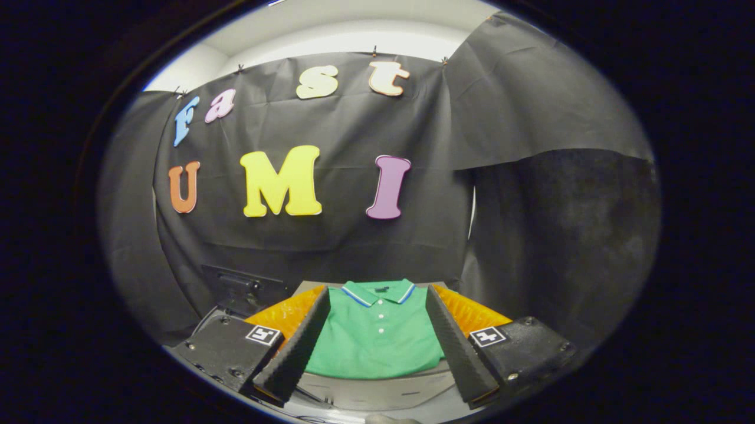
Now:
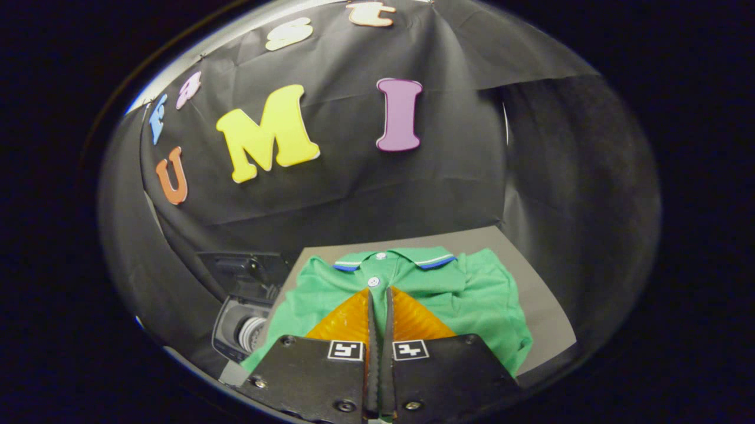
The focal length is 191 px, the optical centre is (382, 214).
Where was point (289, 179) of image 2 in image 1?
[291, 226]
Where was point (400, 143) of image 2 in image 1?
[384, 213]
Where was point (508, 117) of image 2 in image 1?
[476, 194]
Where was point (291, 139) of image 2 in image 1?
[301, 194]
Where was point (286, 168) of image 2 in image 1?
[291, 216]
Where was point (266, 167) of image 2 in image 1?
[275, 211]
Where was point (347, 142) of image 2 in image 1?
[344, 206]
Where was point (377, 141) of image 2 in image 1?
[367, 209]
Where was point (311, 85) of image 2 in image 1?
[326, 150]
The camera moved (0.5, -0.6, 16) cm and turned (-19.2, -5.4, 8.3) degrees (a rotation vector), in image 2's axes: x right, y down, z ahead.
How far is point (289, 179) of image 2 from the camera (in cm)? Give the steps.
In image 1: (291, 226)
Lens distortion: too large to triangulate
Estimated depth ≈ 59.6 cm
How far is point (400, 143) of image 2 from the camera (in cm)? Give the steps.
In image 1: (384, 213)
Lens distortion: too large to triangulate
Estimated depth ≈ 58.7 cm
